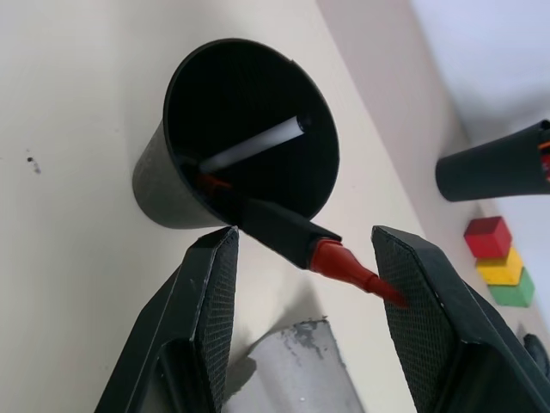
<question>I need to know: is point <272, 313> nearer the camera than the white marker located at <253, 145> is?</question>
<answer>no</answer>
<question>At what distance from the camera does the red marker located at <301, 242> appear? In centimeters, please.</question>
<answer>10.9 cm</answer>
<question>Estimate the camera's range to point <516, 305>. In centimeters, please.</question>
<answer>46.0 cm</answer>
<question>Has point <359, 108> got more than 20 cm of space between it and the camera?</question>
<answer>yes</answer>
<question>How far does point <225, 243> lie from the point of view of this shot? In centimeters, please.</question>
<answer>8.8 cm</answer>
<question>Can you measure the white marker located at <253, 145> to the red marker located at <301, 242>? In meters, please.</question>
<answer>0.081 m</answer>
